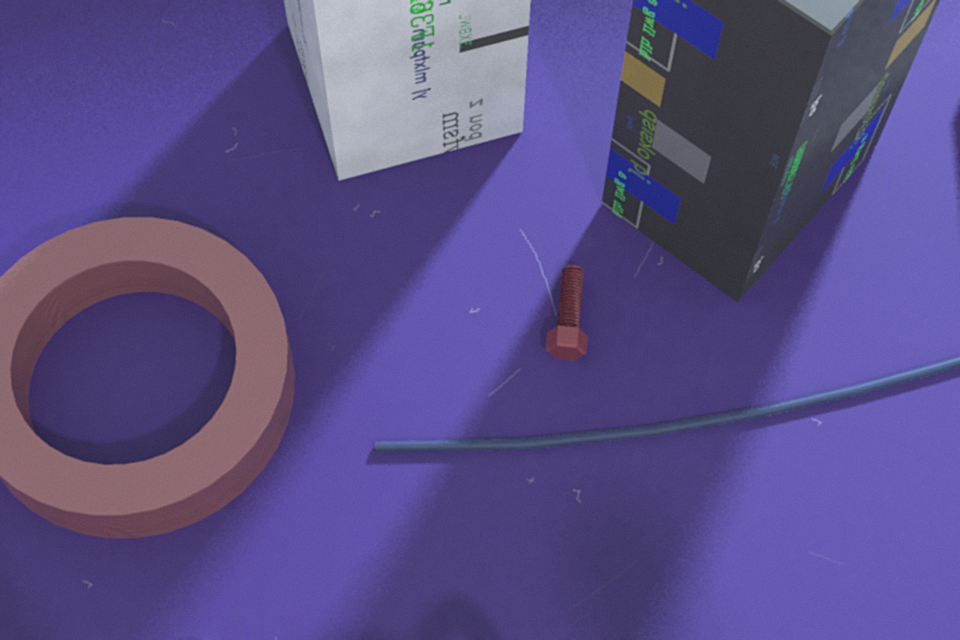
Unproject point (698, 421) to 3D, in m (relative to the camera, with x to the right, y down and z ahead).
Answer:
(0.076, 0.035, 0.541)

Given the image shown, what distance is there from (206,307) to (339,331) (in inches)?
1.92

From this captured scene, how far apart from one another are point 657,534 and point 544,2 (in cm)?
22.4

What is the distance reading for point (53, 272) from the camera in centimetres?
54.1

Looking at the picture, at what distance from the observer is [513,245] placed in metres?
0.57

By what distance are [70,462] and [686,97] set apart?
0.23 meters

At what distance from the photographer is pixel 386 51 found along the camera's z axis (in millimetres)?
523

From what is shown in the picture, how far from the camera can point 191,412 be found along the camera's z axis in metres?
0.55

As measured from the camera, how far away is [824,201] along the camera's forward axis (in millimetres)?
578

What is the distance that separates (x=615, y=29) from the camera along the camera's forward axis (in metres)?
0.62

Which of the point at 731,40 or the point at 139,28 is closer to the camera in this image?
the point at 731,40

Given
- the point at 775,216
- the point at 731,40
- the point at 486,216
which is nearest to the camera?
the point at 731,40

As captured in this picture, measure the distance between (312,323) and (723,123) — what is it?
167 millimetres

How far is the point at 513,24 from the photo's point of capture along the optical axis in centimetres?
53.2

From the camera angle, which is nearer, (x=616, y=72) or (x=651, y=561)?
(x=651, y=561)

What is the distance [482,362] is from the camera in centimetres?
55.4

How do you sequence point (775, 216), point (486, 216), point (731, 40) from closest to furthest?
point (731, 40)
point (775, 216)
point (486, 216)

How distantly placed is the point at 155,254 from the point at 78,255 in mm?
27

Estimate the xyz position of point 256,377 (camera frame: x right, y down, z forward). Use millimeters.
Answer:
(-75, 19, 524)

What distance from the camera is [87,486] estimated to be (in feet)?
1.66

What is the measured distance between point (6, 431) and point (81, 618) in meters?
0.07

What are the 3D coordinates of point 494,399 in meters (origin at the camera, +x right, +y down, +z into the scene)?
(0.005, 0.028, 0.548)
